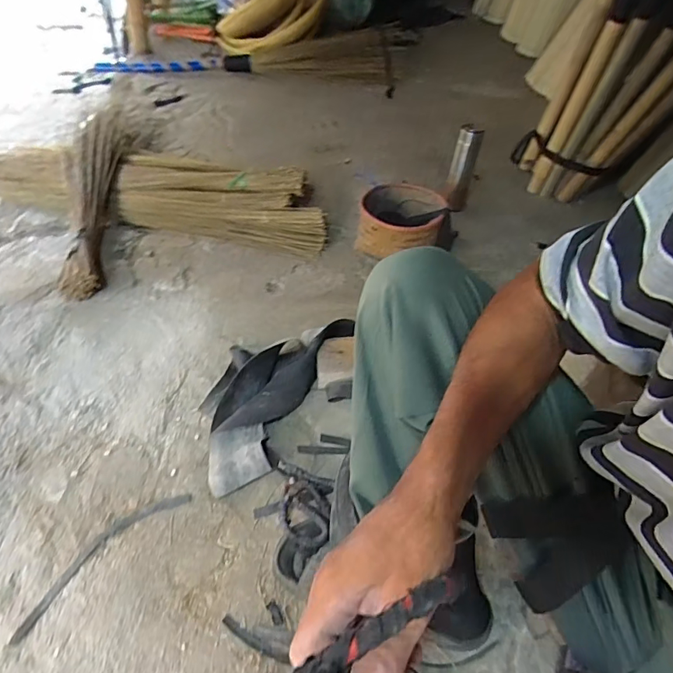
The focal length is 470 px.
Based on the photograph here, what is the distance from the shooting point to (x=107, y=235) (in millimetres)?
1218

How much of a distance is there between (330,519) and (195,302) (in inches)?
24.07

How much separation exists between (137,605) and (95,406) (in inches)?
14.70

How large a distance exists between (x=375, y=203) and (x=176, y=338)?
1.916 ft

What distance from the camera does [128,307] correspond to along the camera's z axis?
1.030 metres

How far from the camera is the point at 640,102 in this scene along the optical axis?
1.148m

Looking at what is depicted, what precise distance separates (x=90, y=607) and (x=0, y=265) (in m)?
0.850

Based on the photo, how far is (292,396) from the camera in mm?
819

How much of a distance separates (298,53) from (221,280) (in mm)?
1433

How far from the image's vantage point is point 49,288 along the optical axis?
1.045m

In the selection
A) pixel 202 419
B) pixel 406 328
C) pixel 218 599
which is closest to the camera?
pixel 406 328

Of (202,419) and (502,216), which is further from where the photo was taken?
(502,216)

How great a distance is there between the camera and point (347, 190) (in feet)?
4.428

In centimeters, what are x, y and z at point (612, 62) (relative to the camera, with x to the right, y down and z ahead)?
(64.8, -64.3, 109.2)

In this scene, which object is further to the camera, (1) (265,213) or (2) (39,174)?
(2) (39,174)

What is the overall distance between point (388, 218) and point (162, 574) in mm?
848

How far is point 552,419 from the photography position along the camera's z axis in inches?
16.91

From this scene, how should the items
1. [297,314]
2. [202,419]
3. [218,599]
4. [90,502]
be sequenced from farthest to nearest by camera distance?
1. [297,314]
2. [202,419]
3. [90,502]
4. [218,599]

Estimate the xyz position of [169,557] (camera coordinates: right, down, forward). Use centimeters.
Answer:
(-23.9, 31.8, 66.8)

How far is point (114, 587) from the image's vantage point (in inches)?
25.13

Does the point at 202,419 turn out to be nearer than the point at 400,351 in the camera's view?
No

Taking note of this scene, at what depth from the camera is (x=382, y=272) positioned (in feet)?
1.466

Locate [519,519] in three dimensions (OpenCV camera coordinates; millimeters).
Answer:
(167, 167, 425)
